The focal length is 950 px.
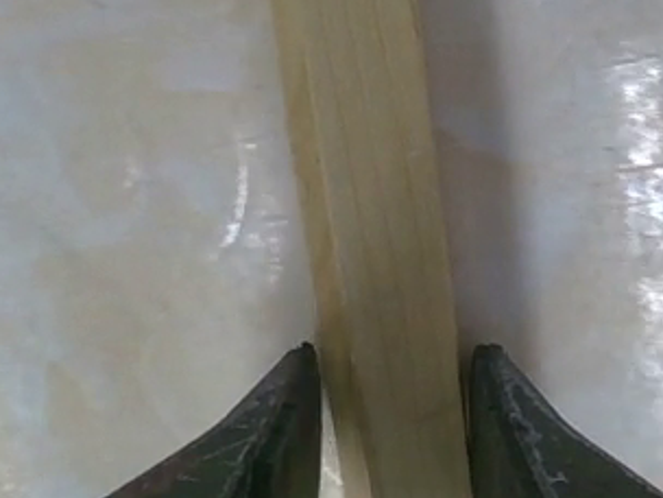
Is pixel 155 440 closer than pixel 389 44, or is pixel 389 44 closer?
pixel 389 44

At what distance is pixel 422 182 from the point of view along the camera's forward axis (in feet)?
0.445

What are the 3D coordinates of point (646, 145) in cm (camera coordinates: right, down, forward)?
(4.7, -1.6, 13.7)

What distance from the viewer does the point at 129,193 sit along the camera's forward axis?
5.87 inches

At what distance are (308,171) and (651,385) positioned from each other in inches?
2.53

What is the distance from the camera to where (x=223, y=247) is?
15.0 centimetres

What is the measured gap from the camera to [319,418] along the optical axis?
140 millimetres

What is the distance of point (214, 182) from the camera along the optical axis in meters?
0.147

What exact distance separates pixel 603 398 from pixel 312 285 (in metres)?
0.050

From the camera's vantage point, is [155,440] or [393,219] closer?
[393,219]

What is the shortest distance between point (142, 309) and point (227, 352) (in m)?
0.015

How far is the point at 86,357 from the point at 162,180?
0.033m

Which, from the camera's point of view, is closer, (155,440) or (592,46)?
(592,46)

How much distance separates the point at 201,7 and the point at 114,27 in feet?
0.044

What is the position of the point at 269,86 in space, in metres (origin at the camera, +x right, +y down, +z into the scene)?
(-0.009, -0.024, 0.142)

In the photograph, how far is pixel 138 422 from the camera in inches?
6.30

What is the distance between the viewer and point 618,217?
0.462 ft

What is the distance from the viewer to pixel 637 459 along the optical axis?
0.151 metres

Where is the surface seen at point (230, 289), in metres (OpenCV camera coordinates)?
(-0.016, 0.006, 0.152)

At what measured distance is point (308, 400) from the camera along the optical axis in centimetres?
12.9
